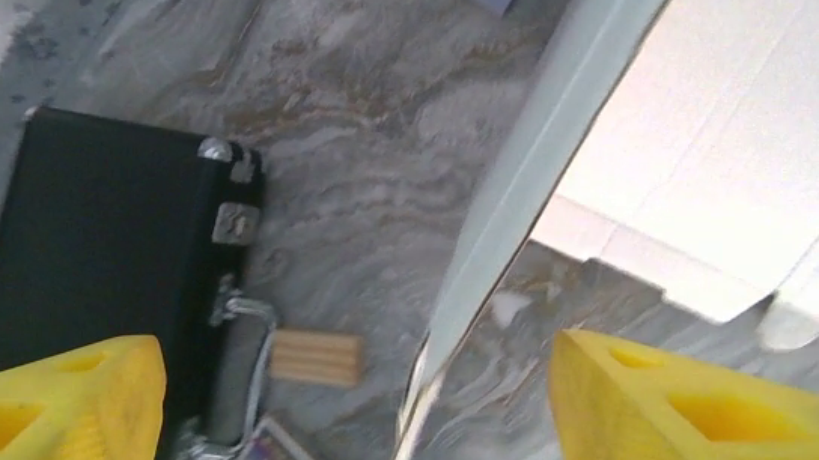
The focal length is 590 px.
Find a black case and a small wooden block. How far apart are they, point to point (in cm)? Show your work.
Black case: pixel (128, 220), depth ≈ 39.1 cm
Small wooden block: pixel (325, 358), depth ≈ 36.4 cm
Gap across the image ≈ 15.5 cm
Depth gap = 39.1 − 36.4 = 2.7 cm
Total distance = √(gap across the image² + depth gap²) = √(15.5² + 2.7²) = 15.7 cm
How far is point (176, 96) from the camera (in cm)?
48.6
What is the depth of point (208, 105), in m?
0.468
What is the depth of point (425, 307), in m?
0.357
